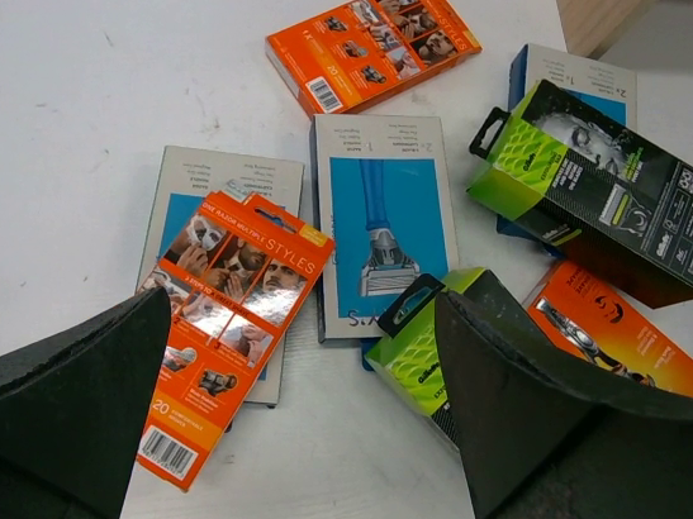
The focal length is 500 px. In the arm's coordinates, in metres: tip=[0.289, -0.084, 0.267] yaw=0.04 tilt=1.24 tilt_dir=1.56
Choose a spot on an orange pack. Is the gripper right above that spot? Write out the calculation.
Orange pack: at (369, 48)
Going straight down, the gripper lands at: (275, 368)
Gap right in the picture ≈ 0.074 m
Gap up in the picture ≈ 0.288 m
Picture right, in the arm's axes = (cos(yaw), sin(yaw)) = (cos(0.04), sin(0.04)) = (0.999, 0.040)
Picture up, in the arm's axes = (-sin(yaw), cos(yaw)) = (-0.040, 0.999)
Move = gap right × picture right + gap up × picture up = 0.074 × (0.999, 0.040) + 0.288 × (-0.040, 0.999) = (0.062, 0.291) m
Target = tip + move = (0.289, -0.084) + (0.062, 0.291) = (0.351, 0.207) m
Length of the move = √(0.062² + 0.291²) = 0.298 m
Lined up (within 0.02 m)? 0.298 ≥ 0.02, so no
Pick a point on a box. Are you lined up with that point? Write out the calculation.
Box: at (625, 209)
Going straight down, the gripper lands at: (275, 368)
Gap right in the picture ≈ 0.250 m
Gap up in the picture ≈ 0.114 m
Picture right, in the arm's axes = (cos(yaw), sin(yaw)) = (cos(0.04), sin(0.04)) = (0.999, 0.040)
Picture up, in the arm's axes = (-sin(yaw), cos(yaw)) = (-0.040, 0.999)
Move = gap right × picture right + gap up × picture up = 0.250 × (0.999, 0.040) + 0.114 × (-0.040, 0.999) = (0.245, 0.124) m
Target = tip + move = (0.289, -0.084) + (0.245, 0.124) = (0.534, 0.040) m
Length of the move = √(0.245² + 0.124²) = 0.275 m
Lined up (within 0.02 m)? 0.275 ≥ 0.02, so no
